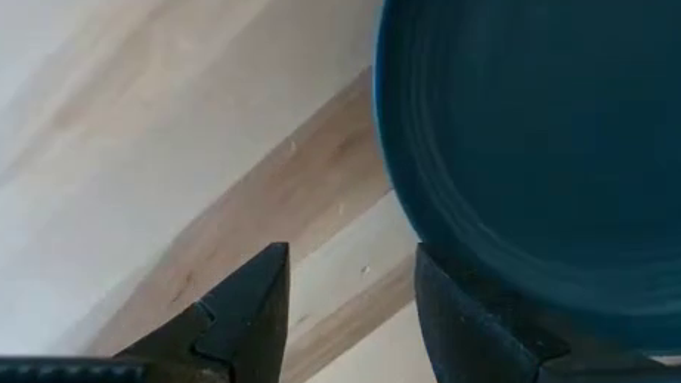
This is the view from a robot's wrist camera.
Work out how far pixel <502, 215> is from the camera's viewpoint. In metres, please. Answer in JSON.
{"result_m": 0.189}
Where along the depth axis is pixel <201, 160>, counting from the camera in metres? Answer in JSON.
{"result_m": 0.197}
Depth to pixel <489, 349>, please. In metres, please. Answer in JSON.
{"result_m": 0.073}
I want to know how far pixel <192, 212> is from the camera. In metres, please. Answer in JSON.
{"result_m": 0.202}
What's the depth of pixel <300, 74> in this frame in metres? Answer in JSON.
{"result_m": 0.190}
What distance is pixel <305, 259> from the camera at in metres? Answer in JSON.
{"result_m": 0.207}
